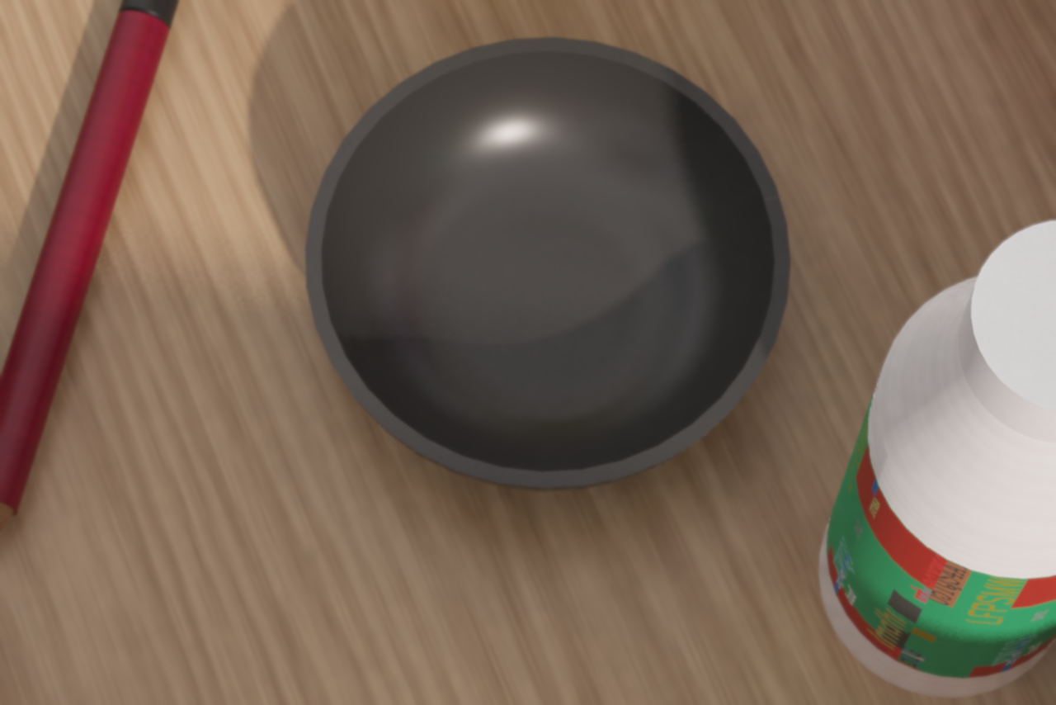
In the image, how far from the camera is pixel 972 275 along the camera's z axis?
22.17 inches

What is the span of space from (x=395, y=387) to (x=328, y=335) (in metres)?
0.020

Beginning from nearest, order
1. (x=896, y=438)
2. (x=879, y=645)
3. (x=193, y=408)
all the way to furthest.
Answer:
(x=896, y=438)
(x=879, y=645)
(x=193, y=408)

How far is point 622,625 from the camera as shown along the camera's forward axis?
0.539m

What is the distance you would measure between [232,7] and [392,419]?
0.106m

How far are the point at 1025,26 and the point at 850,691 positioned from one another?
5.60 inches

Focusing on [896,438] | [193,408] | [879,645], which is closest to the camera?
[896,438]

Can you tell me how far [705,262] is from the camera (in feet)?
1.823

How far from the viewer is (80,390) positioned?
0.554 m

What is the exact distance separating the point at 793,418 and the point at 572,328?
0.045m

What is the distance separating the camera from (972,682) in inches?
20.63

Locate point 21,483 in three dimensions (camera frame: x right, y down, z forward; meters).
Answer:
(-0.094, 0.024, 0.540)

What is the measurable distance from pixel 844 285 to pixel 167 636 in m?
0.146

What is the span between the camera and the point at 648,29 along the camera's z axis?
581 mm

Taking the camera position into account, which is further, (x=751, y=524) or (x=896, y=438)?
(x=751, y=524)

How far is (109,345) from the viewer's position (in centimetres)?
55.7

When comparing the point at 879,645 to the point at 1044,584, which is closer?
the point at 1044,584

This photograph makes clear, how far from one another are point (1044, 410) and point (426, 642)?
16.2 cm

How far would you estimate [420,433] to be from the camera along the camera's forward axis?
53.2 centimetres

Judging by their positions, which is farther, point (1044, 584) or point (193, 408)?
point (193, 408)

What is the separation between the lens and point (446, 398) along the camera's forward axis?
0.548 metres

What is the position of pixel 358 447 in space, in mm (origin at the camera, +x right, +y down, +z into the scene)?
(-32, 18, 550)

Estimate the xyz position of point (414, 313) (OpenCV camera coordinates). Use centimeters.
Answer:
(-2.2, -0.8, 55.5)
